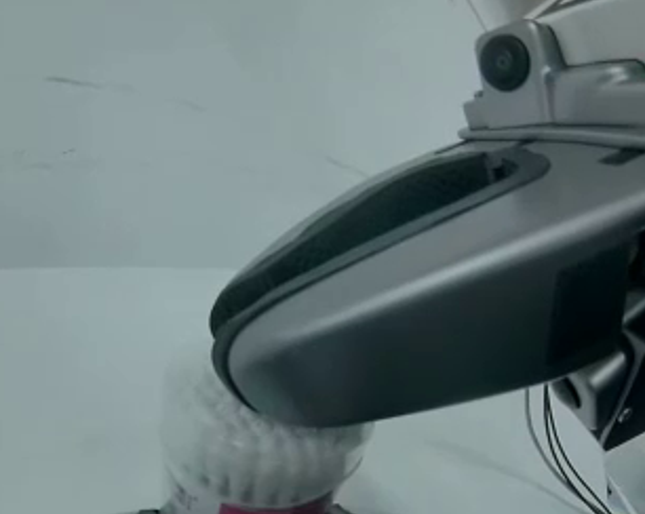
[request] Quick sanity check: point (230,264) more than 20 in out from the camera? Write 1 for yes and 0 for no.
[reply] 1
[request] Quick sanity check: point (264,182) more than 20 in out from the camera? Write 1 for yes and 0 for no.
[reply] 1
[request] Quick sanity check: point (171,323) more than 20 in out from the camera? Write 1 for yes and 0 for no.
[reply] 0
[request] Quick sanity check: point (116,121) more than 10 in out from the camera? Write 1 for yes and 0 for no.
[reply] 1
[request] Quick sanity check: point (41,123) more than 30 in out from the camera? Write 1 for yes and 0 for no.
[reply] 0
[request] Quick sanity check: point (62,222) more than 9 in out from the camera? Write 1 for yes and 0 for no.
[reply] 1
